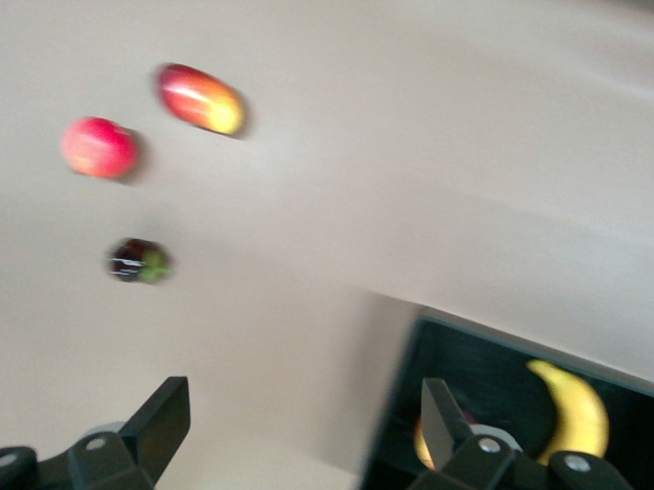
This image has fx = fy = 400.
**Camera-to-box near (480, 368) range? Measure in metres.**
0.501 m

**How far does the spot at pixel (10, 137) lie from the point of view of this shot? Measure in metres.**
0.596 m

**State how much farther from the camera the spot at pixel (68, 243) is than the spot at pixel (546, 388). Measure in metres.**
0.104 m

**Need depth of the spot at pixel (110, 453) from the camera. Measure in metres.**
0.100 m

